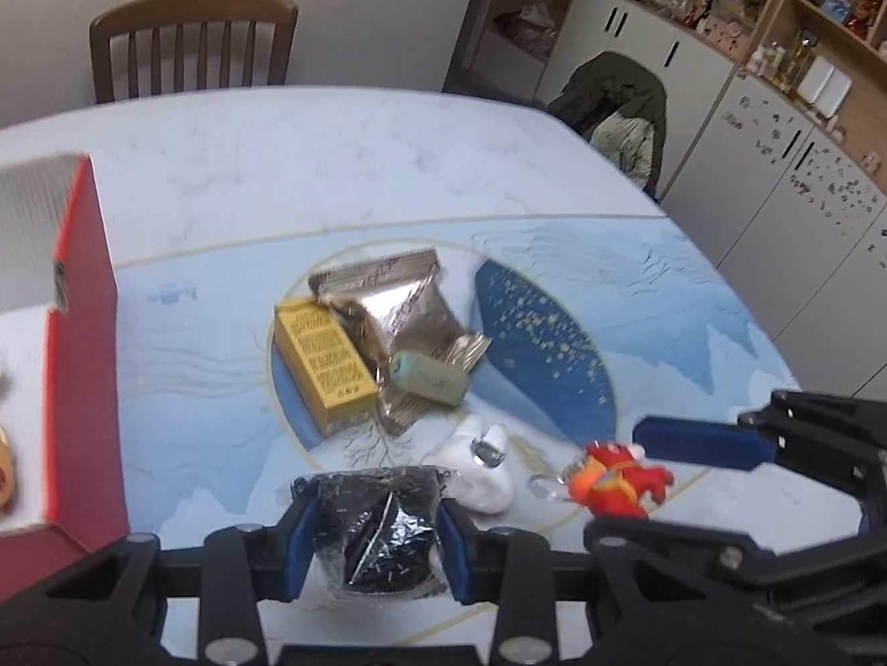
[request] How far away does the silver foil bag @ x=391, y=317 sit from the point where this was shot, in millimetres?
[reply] 275 mm
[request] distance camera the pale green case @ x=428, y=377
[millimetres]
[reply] 270 mm
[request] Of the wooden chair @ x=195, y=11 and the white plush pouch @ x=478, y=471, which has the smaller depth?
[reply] the white plush pouch
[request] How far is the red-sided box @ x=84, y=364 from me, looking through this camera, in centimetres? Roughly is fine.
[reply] 19 cm
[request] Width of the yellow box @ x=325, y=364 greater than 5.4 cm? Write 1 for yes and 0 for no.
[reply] 0
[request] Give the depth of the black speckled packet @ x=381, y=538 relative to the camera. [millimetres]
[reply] 135 mm
